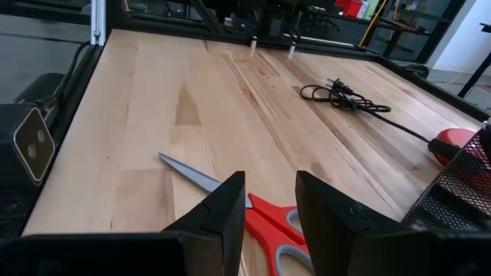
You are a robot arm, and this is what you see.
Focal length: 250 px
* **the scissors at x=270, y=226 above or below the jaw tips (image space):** below
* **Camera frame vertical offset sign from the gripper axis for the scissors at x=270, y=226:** down
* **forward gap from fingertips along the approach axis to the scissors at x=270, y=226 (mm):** 63
